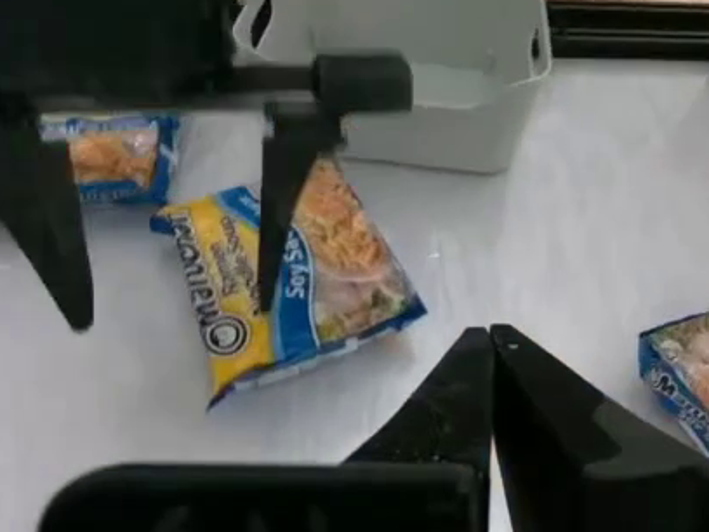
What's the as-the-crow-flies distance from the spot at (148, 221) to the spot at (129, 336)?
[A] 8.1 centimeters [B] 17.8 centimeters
A
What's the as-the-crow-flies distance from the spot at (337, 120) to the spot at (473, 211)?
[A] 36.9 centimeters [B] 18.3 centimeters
B
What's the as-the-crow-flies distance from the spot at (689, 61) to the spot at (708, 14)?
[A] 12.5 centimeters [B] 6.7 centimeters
B
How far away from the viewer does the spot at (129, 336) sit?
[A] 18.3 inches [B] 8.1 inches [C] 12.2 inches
C
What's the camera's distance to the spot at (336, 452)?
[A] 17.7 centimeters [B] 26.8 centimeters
B
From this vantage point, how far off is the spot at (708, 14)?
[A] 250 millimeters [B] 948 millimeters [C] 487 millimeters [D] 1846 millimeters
C
